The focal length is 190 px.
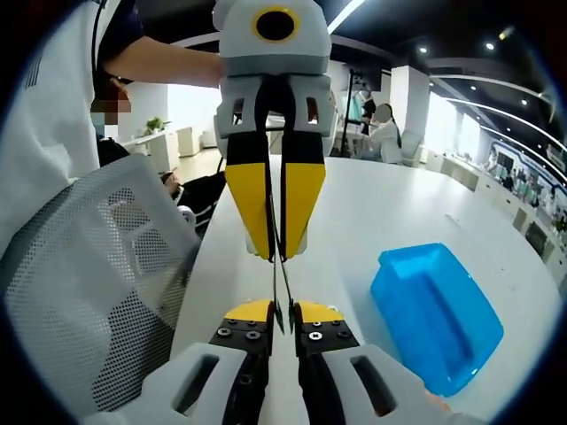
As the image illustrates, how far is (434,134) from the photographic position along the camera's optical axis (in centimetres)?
310.6

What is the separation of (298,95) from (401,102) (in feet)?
14.313

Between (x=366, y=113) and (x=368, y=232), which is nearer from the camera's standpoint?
(x=368, y=232)

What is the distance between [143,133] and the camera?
8.338ft

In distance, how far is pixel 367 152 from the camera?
2.109m

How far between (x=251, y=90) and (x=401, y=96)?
4.414 meters

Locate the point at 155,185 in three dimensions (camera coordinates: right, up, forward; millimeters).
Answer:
(-168, 41, 199)

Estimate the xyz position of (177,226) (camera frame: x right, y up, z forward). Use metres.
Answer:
(-0.146, -0.013, 0.225)

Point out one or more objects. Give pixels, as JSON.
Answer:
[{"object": "thin dark tweezers", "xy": [276, 275]}]

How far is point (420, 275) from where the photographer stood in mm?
200

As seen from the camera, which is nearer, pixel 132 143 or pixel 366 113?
pixel 366 113

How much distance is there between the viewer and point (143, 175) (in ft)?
0.605

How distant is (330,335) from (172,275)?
20.8cm

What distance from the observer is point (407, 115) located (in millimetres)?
2872

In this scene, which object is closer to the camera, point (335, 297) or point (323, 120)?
point (323, 120)

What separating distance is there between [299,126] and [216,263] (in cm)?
19.2

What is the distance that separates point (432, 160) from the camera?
230.2cm

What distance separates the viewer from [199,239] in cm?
26.5
